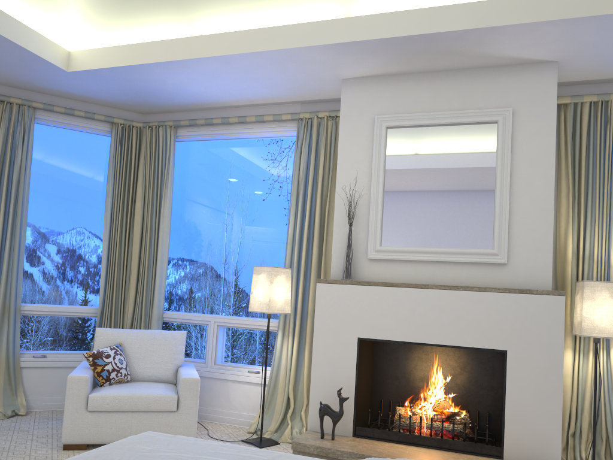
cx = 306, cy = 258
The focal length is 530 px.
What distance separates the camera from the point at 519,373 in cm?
298

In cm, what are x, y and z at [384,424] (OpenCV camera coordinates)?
(51, 107, 343)

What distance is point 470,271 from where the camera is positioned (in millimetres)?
3213

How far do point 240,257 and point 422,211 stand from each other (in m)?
1.59

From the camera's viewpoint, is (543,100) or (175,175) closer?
(543,100)

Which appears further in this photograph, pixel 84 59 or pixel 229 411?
pixel 229 411

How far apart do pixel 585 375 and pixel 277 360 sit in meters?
2.03

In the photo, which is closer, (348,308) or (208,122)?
(348,308)

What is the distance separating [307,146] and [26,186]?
2.21 m

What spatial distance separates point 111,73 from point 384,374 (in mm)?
2854

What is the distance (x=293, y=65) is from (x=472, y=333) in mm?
2018

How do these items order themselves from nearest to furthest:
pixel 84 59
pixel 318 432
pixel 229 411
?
pixel 318 432 → pixel 84 59 → pixel 229 411

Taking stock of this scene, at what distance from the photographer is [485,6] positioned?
283 cm

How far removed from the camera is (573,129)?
3398 mm

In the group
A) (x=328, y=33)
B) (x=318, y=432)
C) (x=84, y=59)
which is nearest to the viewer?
(x=328, y=33)

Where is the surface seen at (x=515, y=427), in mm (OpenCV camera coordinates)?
(1170, 947, 2964)

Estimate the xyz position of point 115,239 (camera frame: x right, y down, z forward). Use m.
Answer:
(-1.59, -0.16, 4.41)

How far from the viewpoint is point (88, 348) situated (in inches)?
171

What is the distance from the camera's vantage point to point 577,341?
10.7ft

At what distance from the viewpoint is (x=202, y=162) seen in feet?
14.6

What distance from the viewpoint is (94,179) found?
4462 millimetres

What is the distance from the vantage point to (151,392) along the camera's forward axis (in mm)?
3362

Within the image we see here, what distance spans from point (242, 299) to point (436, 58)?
225 centimetres
